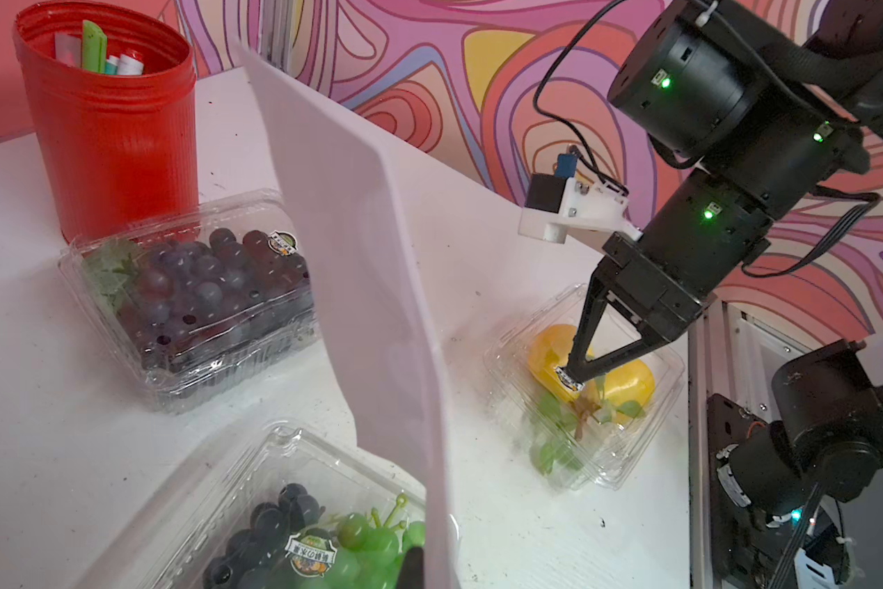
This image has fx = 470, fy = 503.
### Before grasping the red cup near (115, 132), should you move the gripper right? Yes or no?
No

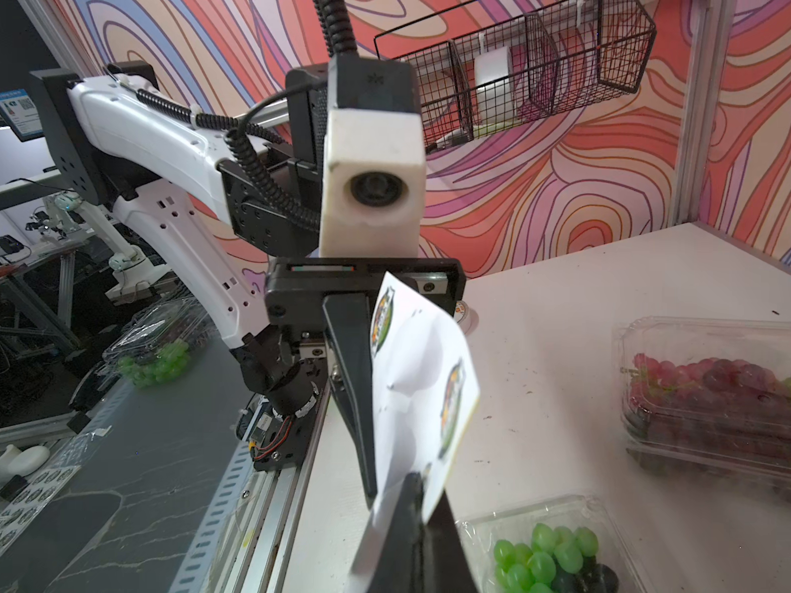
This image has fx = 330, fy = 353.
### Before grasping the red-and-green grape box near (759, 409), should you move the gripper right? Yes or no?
Yes

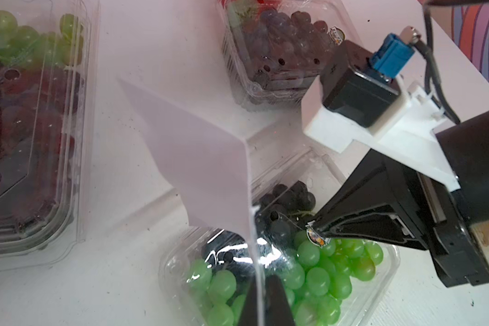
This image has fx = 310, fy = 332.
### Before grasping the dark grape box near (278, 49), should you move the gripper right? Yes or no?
Yes

